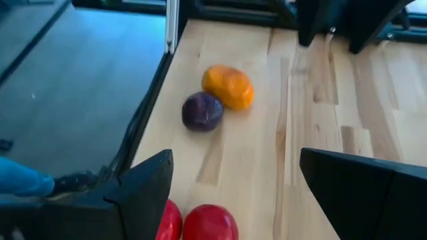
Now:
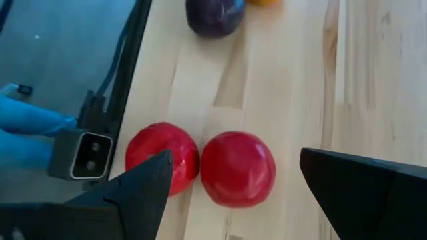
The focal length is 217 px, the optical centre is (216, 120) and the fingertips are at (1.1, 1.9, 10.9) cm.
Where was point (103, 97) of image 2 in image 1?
[111, 171]
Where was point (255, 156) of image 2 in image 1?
[223, 224]
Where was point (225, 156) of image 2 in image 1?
[202, 223]
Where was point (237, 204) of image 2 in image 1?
out of view
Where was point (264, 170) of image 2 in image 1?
[229, 236]
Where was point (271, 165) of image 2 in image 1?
[235, 232]
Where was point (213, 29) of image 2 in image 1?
[199, 126]
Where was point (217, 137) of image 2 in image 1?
[197, 208]
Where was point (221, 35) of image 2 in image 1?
[204, 131]
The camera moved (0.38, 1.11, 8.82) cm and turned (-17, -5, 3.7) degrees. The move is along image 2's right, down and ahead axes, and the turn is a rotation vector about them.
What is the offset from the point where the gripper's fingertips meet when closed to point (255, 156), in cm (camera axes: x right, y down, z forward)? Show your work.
Same point in image 1: (223, 224)
Lens distortion: small
With the camera's turn undone = (223, 224) rotated by (17, 5, -3.7) degrees = (245, 152)
Disparity in x = 245 - 255 = -10 px
Pixels from centre = 245 - 216 = 29 px
Depth = (focal length * move right - pixels from centre * move ahead) / disparity = (217 * 0.38 - 29 * 8.82) / (-10) = (82.46 - 255.78) / (-10) = -173.32 / (-10) = 17.3 cm
Right of the camera = (x - centre x) * depth / focal length = (255 - 216) * 17.3 / 217 = 3.1 cm
Down from the camera = (y - centre y) * depth / focal length = (156 - 120) * 17.3 / 217 = 2.9 cm
From the fingertips = (right, down, depth) - fingertips = (3.1, 2.9, 17.3) - (1.1, 1.9, 10.9) = (2.0, 1.0, 6.4) cm
If I closed now, would that point be between the fingertips? no
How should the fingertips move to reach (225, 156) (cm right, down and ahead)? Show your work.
Same point in image 1: (202, 223)
Lens distortion: small
With the camera's turn undone = (202, 223) rotated by (17, 5, -3.7) degrees = (226, 152)
Disparity in y = 152 - 156 = -4 px, too small to triangulate
Estimated depth: about 17.3 cm
Right of the camera = (x - centre x) * depth / focal length = (225 - 216) * 17.3 / 217 = 0.7 cm
Down from the camera = (y - centre y) * depth / focal length = (156 - 120) * 17.3 / 217 = 2.9 cm
From the fingertips = (right, down, depth) - fingertips = (0.7, 2.9, 17.3) - (1.1, 1.9, 10.9) = (-0.4, 1.0, 6.4) cm
If I closed now, would that point be between the fingertips? no
